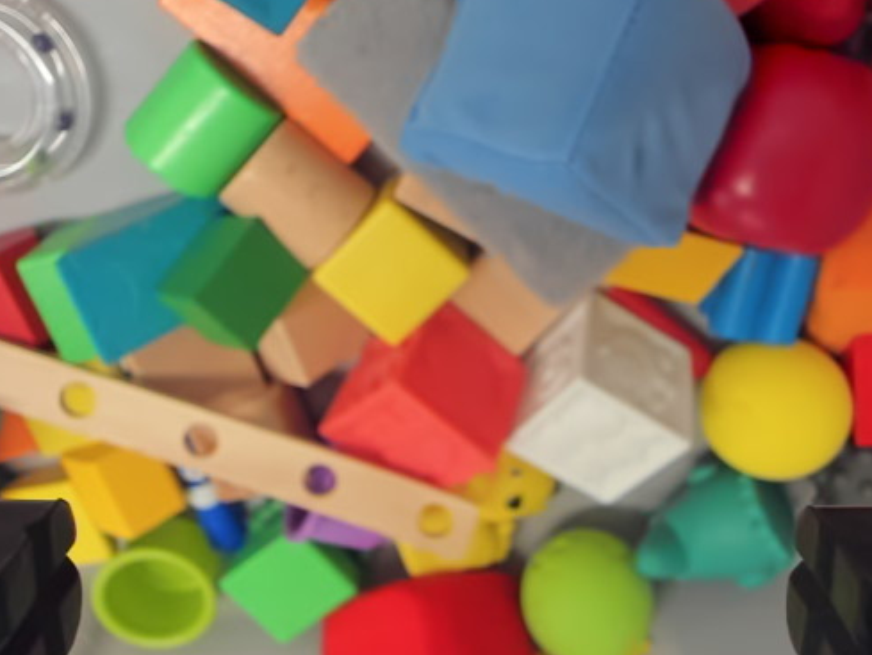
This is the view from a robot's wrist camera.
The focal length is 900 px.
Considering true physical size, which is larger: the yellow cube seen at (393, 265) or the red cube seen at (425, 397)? The red cube.
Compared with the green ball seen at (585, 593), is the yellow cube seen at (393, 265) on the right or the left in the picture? Left.
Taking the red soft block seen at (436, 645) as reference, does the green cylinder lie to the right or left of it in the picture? Left.
